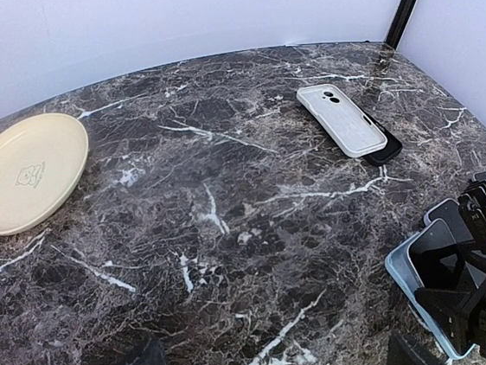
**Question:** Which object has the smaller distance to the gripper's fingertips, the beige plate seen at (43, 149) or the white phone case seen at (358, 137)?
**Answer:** white phone case

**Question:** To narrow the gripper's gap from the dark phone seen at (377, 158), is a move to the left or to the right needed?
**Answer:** right

